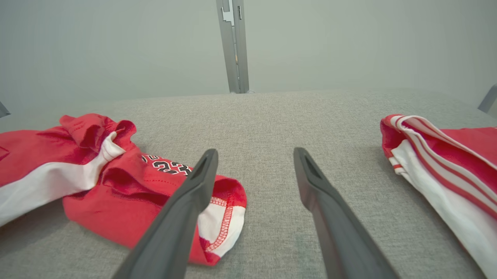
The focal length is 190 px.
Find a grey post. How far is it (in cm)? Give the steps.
Pixel: (233, 46)
Endpoints: (222, 47), (246, 45)
Apparent span = sqrt((246 - 222)^2 + (47 - 45)^2) = 24 px
Physical span: about 7.5 cm
Depth = focal length * physical span / apparent span = 190 * 7.5 / 24 = 59.4 cm
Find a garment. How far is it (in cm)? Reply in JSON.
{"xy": [117, 182], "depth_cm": 15.4}
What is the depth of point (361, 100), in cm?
33.0
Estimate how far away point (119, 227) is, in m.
0.141
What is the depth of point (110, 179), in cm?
15.5
